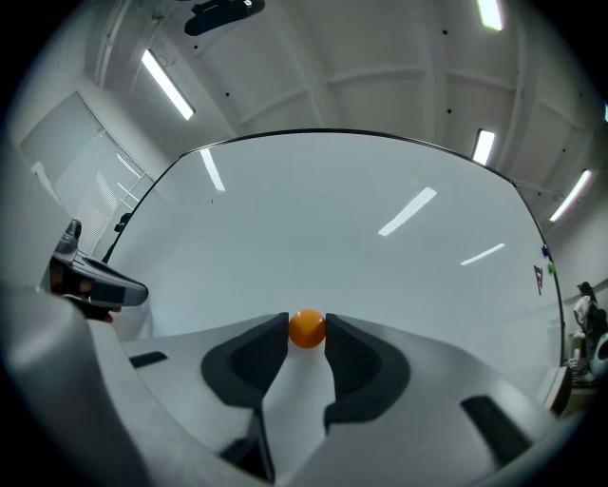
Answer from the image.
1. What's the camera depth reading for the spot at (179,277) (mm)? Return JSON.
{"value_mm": 151}
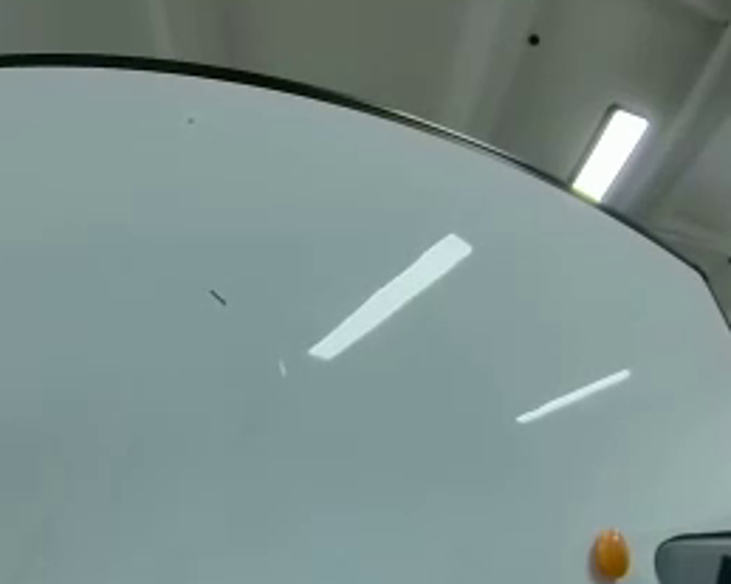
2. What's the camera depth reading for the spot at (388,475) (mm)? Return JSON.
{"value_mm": 185}
